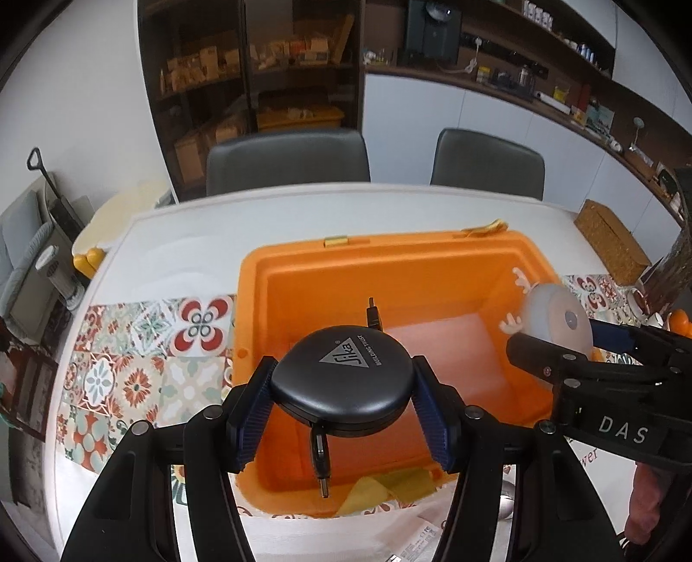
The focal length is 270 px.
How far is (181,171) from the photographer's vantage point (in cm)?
98.2

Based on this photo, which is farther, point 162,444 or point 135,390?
point 135,390

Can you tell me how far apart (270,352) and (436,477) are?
139mm

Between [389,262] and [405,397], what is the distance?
0.492ft

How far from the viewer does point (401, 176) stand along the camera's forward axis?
3.310 feet

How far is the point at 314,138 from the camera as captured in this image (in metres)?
0.52

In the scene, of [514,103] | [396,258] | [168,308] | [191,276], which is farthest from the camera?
[514,103]

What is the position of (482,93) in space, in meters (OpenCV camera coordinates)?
(0.546, -0.790, 0.713)

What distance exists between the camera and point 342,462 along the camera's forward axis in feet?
0.75

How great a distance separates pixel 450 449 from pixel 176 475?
0.31 metres

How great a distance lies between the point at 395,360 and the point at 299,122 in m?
1.10

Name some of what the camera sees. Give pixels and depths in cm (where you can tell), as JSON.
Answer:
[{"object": "white desk", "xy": [186, 242], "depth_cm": 44.2}, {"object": "flat black round cable reel", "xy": [342, 387]}, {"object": "lamp", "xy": [558, 318], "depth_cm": 11.1}, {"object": "orange bin", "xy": [389, 268], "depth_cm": 23.4}, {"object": "yellow scrap", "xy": [389, 489], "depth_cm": 9.9}, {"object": "patterned tile runner", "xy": [143, 350], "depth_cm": 29.9}]

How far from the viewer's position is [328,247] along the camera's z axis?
21.7 centimetres

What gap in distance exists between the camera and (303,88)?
1.06 meters

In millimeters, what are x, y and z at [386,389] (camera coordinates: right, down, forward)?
(17, 36, 95)

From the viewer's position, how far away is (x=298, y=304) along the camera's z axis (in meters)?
0.25

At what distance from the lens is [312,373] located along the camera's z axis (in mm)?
98

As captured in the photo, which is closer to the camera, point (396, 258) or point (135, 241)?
point (396, 258)
